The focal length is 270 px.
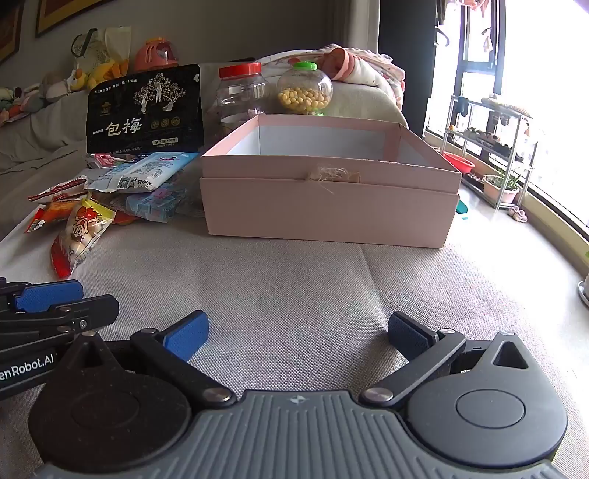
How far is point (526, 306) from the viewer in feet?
0.501

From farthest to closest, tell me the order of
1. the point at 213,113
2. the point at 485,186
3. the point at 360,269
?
the point at 485,186 > the point at 213,113 > the point at 360,269

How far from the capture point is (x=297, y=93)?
36.2 cm

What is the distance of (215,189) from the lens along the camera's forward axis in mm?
197

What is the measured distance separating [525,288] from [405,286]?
118 mm

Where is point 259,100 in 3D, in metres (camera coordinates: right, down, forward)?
(-0.056, -0.211, 0.351)

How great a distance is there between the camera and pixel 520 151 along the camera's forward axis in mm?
1482

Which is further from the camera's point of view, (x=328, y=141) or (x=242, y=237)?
(x=328, y=141)

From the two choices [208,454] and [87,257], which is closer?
[208,454]

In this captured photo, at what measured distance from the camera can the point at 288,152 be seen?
0.358m

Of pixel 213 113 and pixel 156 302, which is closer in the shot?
pixel 156 302

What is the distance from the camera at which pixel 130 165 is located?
0.850ft

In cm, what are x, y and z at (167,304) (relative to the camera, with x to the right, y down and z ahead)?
(-8.4, 3.7, 15.9)

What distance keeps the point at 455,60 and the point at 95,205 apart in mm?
3460

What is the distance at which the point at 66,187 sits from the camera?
237 millimetres

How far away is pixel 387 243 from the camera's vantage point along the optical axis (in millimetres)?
208

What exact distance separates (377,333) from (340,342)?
0.022 m

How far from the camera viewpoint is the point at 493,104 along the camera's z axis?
4.973 feet

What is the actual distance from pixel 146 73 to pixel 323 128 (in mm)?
337

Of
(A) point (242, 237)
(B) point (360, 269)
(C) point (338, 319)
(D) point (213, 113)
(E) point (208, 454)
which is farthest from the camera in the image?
(D) point (213, 113)

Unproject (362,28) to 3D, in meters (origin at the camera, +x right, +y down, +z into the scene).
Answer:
(0.194, -0.661, 0.618)

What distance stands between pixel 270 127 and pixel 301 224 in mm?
202

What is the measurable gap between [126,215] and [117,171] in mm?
61
